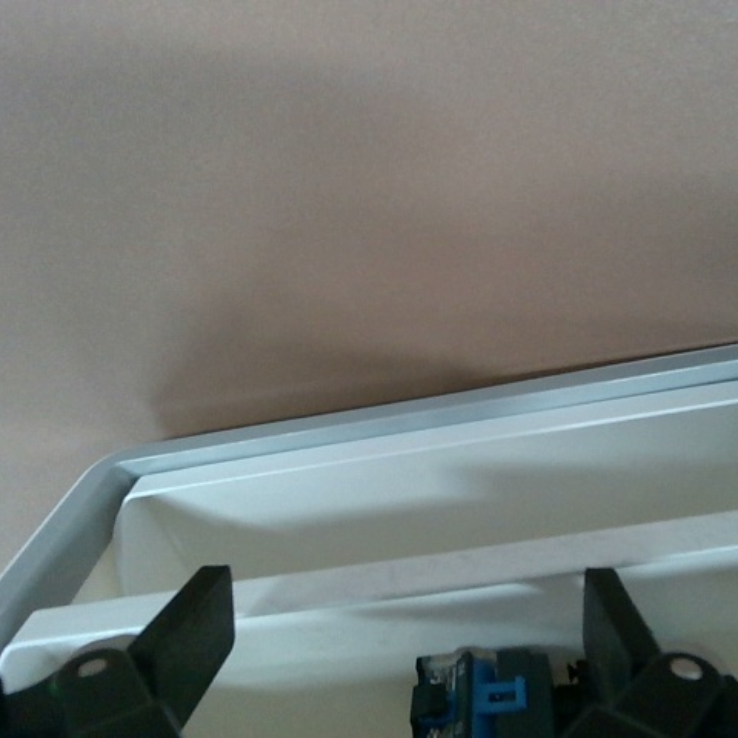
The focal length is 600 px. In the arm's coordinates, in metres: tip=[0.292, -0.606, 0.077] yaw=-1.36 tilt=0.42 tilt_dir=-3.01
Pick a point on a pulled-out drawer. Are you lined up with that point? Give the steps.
Pulled-out drawer: pixel (471, 508)
Going straight down, the gripper lands at: (408, 600)
Offset right in the picture ≈ 0.017 m
Offset up in the picture ≈ -0.019 m (measured in the arm's xy plane; from this camera angle, the point appears above the landing spot)
Picture right, in the arm's axes = (cos(yaw), sin(yaw)) = (cos(-1.36), sin(-1.36)) = (0.209, -0.978)
Picture up, in the arm's axes = (-sin(yaw), cos(yaw)) = (0.978, 0.209)
Move = offset right · picture right + offset up · picture up = 0.017 · (0.209, -0.978) + (-0.019) · (0.978, 0.209) = (-0.015, -0.021) m
Goal = tip + move = (0.292, -0.606) + (-0.015, -0.021) = (0.277, -0.627) m
Length of the move = √((-0.015)² + (-0.021)²) = 0.026 m
Lined up (within 0.02 m)? 0.026 ≥ 0.02, so no
